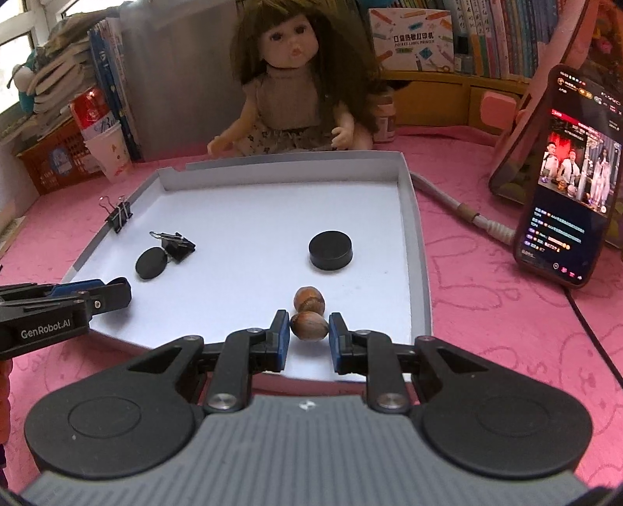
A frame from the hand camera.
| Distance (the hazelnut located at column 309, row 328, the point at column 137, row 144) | 49.7 centimeters. |
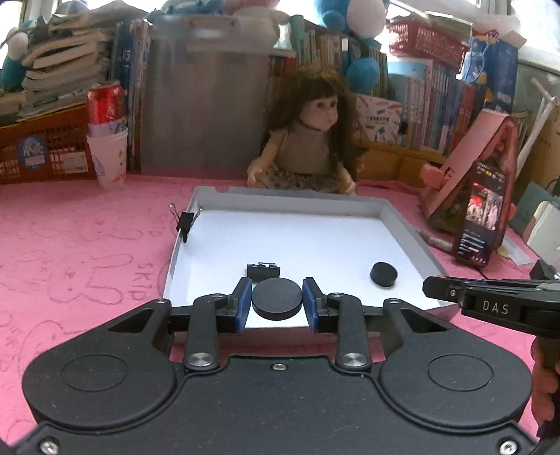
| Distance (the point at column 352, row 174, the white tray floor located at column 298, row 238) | 19.4 centimeters. |
